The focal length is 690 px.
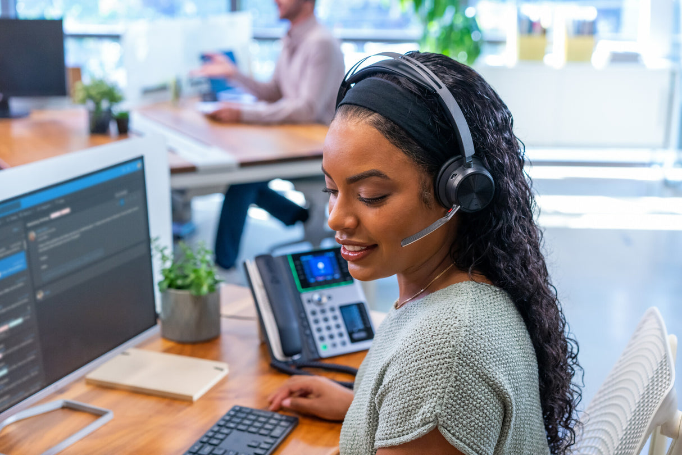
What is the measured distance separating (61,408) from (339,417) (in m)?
0.47

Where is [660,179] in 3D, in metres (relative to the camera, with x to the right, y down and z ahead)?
(2.50, -0.38, 5.41)

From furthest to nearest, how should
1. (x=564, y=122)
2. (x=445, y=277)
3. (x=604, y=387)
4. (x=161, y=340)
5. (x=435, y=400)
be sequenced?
(x=564, y=122) > (x=161, y=340) > (x=604, y=387) > (x=445, y=277) > (x=435, y=400)

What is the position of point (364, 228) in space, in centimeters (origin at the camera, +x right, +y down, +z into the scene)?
(3, 0, 91)

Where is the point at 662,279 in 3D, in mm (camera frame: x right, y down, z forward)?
(1666, 270, 3588)

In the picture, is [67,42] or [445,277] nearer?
[445,277]

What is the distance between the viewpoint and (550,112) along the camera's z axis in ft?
18.4

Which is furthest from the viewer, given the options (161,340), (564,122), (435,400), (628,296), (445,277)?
(564,122)

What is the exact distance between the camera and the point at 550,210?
183 inches

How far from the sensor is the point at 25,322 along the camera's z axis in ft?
3.34

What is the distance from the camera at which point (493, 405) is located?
31.6 inches

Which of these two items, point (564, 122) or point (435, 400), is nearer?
point (435, 400)

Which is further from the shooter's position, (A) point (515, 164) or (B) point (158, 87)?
(B) point (158, 87)

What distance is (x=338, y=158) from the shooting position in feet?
2.93

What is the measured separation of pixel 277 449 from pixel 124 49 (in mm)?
2593

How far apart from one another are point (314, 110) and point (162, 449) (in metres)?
2.43

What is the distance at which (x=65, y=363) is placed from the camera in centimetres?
111

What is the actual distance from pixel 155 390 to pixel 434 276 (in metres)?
0.57

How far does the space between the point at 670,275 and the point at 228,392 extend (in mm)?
3091

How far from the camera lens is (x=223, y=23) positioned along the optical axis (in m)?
3.68

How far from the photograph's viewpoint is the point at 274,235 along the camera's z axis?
4.21 meters

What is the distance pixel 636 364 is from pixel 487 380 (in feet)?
1.33

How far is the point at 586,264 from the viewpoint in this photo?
3781 mm
